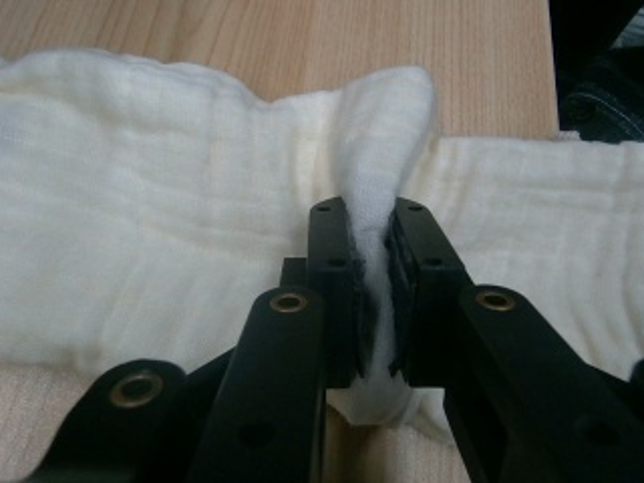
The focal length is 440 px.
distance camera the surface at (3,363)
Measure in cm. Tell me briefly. I'd say 9.7 centimeters.
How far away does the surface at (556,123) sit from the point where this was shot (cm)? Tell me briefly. 13.5 centimeters, roughly.
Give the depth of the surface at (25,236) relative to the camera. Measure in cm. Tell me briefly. Roughly 9.3 centimeters.
